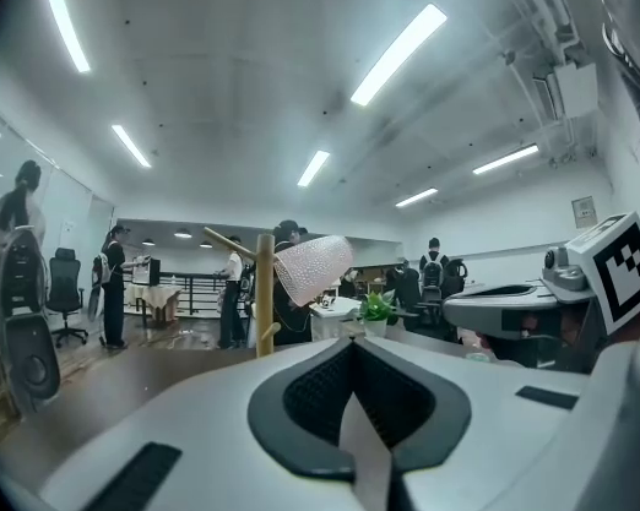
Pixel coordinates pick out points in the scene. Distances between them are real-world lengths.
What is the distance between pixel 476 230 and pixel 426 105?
3.614 m

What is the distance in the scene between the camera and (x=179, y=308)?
383.3 centimetres

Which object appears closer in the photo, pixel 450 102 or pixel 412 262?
pixel 450 102

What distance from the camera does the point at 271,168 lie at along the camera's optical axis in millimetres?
4295

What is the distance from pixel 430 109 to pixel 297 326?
3373 millimetres

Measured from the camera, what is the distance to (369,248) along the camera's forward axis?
6.228 metres

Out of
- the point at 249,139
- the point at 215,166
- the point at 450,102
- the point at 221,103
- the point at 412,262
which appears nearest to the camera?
the point at 450,102

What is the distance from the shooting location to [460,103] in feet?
6.045

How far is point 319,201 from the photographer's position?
5187mm

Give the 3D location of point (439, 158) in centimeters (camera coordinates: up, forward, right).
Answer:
(215.0, 323.9, 257.0)

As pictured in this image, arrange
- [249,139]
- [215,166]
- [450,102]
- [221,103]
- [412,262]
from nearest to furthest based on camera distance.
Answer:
1. [450,102]
2. [221,103]
3. [249,139]
4. [215,166]
5. [412,262]

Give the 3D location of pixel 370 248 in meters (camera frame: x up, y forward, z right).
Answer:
(0.253, 6.211, 1.753)

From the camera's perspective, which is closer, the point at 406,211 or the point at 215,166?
the point at 215,166

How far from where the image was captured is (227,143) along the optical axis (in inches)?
134.81

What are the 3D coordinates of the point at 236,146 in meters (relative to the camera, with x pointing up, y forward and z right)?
(2.303, 3.529, -1.863)

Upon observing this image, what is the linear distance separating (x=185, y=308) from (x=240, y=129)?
4.015 meters

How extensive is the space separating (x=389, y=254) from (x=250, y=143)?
5175 millimetres

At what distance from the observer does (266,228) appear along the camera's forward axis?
182.69 inches

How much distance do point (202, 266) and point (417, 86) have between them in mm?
6628

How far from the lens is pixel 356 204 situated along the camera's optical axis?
18.343 ft

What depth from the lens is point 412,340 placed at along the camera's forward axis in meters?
0.717

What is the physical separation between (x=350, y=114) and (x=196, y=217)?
3946mm
